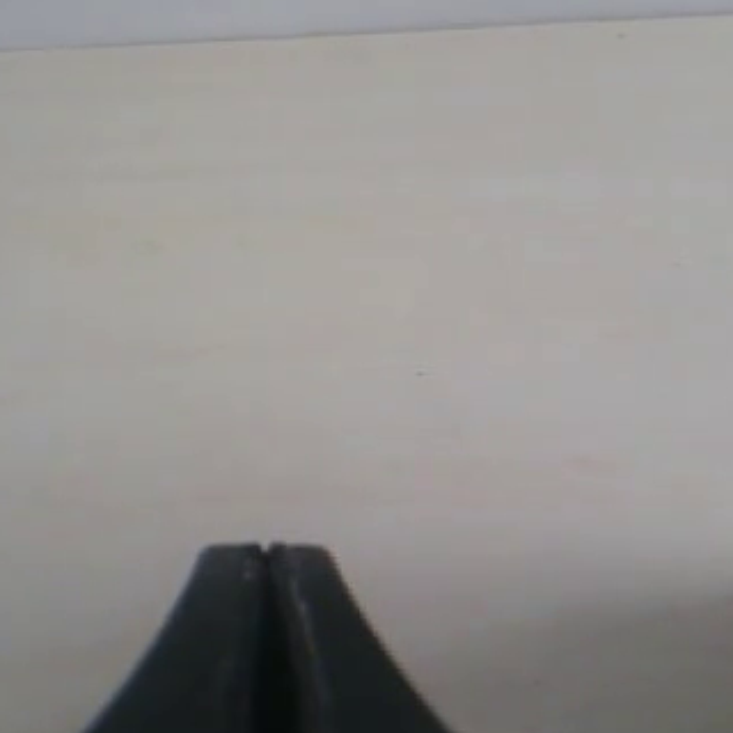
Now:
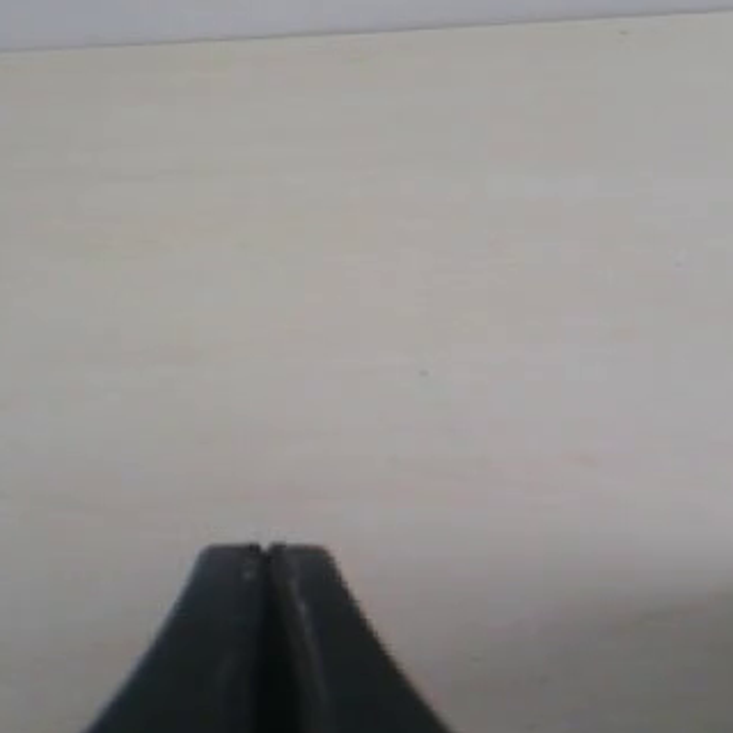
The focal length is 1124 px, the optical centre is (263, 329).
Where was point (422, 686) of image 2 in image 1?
[420, 687]
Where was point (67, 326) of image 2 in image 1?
[65, 326]
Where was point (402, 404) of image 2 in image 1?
[399, 405]
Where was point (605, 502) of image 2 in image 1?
[602, 504]
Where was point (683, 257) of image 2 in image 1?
[680, 261]
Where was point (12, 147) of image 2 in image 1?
[10, 147]
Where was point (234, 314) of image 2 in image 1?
[233, 315]
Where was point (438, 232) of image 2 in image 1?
[436, 234]
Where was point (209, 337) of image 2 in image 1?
[207, 338]
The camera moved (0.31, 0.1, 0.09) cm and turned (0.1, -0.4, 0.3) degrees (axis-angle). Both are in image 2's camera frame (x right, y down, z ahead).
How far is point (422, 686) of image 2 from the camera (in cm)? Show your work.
Same point in image 1: (420, 687)
Lens distortion: small
With the camera's turn undone = (420, 687) rotated by (-0.1, 0.4, -0.3) degrees = (430, 689)
Parallax in x = 430 - 422 = 8 px, too small to triangulate
Depth by eye ~ 40.6 cm
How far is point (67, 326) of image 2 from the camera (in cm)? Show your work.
Same point in image 1: (65, 326)
Lens distortion: small
With the camera's turn undone = (65, 326) rotated by (-0.1, 0.4, -0.3) degrees = (73, 329)
Parallax in x = 73 - 67 = 6 px, too small to triangulate
Depth by eye ~ 51.2 cm
